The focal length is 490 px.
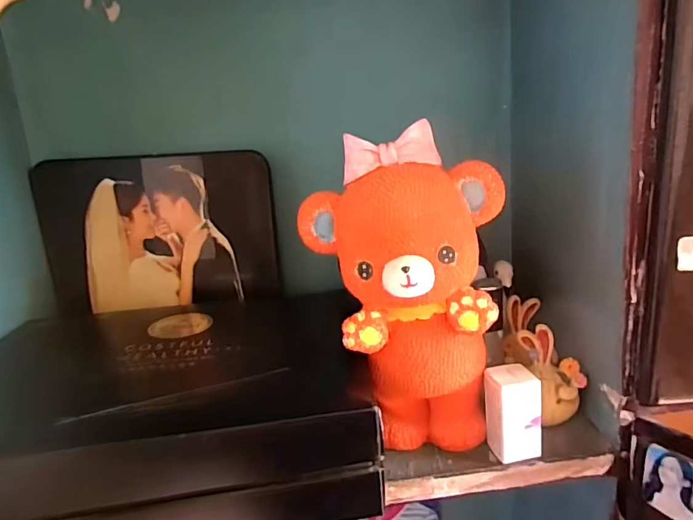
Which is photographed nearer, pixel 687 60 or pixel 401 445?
pixel 687 60

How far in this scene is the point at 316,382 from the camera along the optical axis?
1.854 feet

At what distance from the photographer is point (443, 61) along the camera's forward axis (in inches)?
21.22

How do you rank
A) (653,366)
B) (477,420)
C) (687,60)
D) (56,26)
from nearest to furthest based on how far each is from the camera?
(687,60), (653,366), (477,420), (56,26)

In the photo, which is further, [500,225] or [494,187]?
[500,225]

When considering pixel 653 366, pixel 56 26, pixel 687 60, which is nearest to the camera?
pixel 687 60

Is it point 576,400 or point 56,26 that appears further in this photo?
point 56,26

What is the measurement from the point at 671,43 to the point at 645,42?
1.6 cm

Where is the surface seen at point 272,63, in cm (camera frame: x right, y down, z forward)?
(-8.0, -21.7, 54.8)

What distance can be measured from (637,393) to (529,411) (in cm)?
8.2

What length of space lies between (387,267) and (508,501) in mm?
531

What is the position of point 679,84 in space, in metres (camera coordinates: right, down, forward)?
(0.212, -0.112, 0.292)

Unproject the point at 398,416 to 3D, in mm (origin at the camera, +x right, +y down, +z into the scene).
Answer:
(44, 131, 403)

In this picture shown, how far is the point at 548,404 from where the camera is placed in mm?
399

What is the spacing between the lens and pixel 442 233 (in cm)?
33.1

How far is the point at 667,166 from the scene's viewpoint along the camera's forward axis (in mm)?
307

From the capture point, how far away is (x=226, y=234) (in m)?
0.551

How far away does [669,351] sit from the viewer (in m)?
0.333

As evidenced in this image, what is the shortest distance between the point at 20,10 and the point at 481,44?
470mm

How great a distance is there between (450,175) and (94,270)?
420mm

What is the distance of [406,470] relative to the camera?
1.242 ft

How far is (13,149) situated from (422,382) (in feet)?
1.534

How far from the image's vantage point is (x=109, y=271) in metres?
0.565
